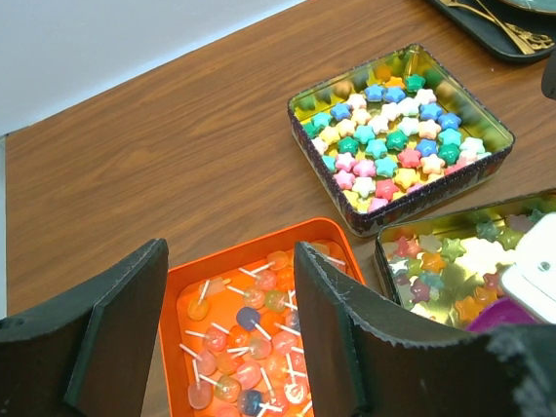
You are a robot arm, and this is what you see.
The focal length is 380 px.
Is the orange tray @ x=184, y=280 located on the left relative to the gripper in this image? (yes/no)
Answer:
Yes.
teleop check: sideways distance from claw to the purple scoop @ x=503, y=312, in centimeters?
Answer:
From here, 20.9 centimeters to the right.
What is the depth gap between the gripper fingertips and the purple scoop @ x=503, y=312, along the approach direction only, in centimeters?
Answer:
About 4.2 centimeters along the axis.
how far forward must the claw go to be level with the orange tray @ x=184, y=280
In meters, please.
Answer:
0.107 meters more.
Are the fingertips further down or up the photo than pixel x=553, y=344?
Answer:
The fingertips are further up in the photo.
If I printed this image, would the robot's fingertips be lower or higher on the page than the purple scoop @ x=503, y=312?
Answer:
In the image, the robot's fingertips appear higher than the purple scoop @ x=503, y=312.
